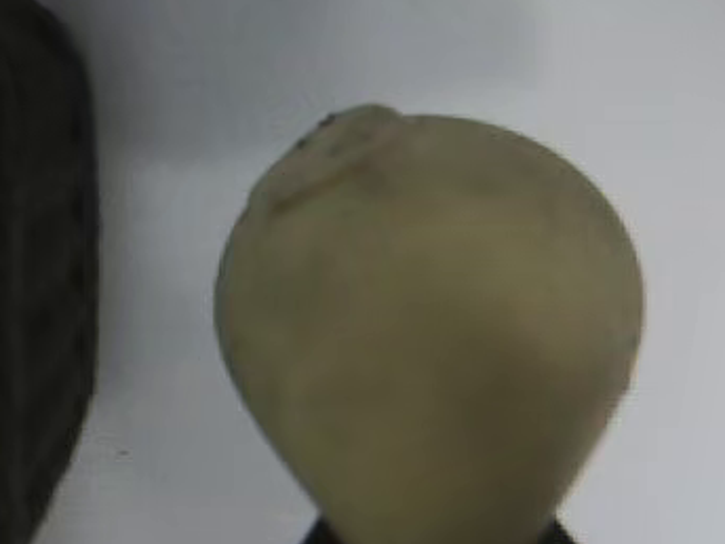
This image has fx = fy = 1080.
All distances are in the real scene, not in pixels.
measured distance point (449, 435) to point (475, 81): 22.5 cm.
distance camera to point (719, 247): 29.4 cm.
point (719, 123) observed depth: 28.8 cm.
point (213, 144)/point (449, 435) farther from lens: Point (213, 144).
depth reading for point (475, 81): 29.8 cm.
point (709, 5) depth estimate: 28.4 cm.
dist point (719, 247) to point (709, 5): 6.6 cm.
